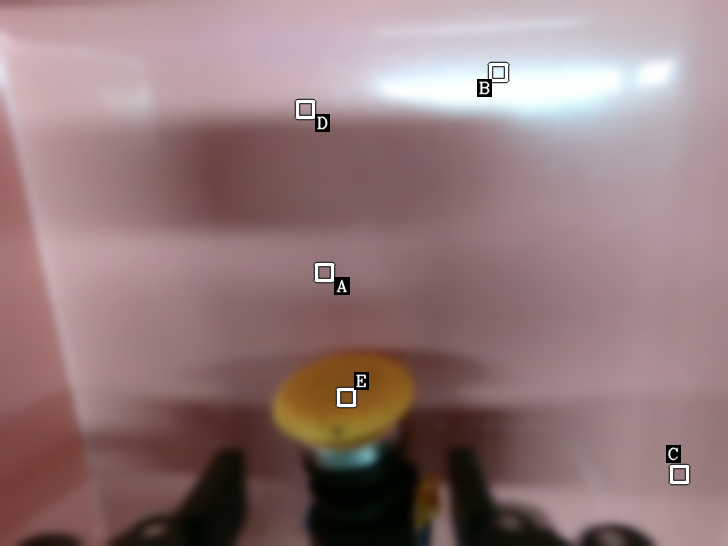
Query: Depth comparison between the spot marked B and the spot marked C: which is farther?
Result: spot marked C
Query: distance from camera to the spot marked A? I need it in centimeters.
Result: 16.1
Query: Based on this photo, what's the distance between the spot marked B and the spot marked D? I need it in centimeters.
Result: 5.3
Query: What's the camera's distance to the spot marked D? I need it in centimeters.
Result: 14.8
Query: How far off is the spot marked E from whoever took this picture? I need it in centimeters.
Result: 15.0
